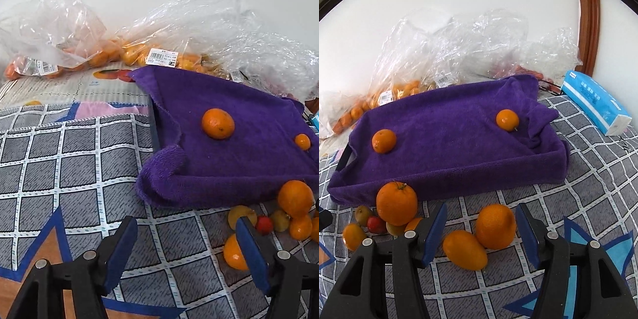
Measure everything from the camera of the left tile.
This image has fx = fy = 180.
For the mandarin seen at (217, 124) versus the half-hidden orange seen at (234, 253), closer to the camera is the half-hidden orange.
The estimated width of the mandarin seen at (217, 124) is 4.2 cm.
